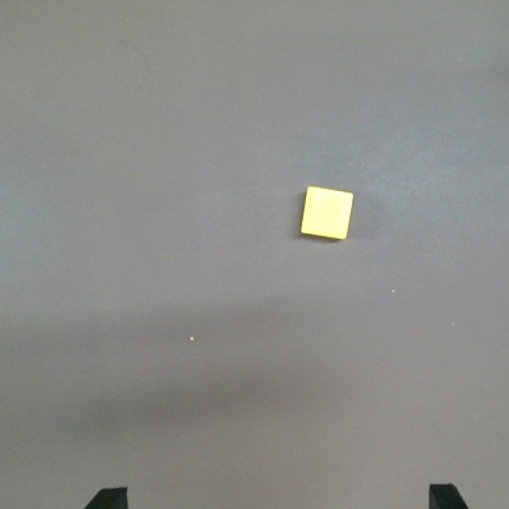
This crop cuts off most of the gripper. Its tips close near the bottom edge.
### Along the approach axis only, how far from the fingertips to the yellow block? [cm]
Depth-wise, along the approach, the yellow block lies in front of the fingers by 40 cm.

### does the gripper need to shift left to line up with the yellow block
(Y/N)
N

